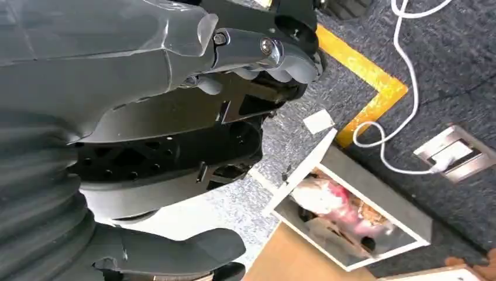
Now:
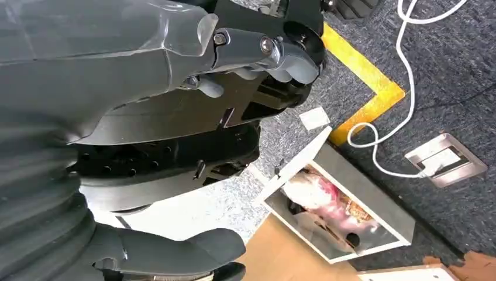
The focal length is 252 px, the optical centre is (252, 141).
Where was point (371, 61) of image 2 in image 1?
[370, 59]
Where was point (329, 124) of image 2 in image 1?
[333, 127]
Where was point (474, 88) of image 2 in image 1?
[478, 76]
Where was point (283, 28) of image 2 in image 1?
[276, 23]
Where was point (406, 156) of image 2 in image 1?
[415, 152]
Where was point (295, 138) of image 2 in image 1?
[301, 143]
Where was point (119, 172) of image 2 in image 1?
[122, 176]
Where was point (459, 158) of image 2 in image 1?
[470, 150]
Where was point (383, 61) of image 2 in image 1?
[383, 58]
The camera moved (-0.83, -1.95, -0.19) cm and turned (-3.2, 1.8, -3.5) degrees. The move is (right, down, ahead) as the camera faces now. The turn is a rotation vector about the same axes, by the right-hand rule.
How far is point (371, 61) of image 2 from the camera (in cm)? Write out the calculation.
In image 1: (370, 59)
Lens distortion: small
With the camera's turn undone = (370, 59) rotated by (3.2, -1.8, 3.5) degrees = (368, 52)
Parallax in y = 52 - 61 = -9 px, too small to triangulate
Estimated depth ≈ 55.6 cm
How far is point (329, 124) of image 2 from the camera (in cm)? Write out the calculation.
In image 1: (333, 127)
Lens distortion: small
With the camera's turn undone = (333, 127) rotated by (3.2, -1.8, 3.5) degrees = (326, 118)
Parallax in y = 118 - 124 = -6 px, too small to triangulate
Estimated depth ≈ 70.7 cm
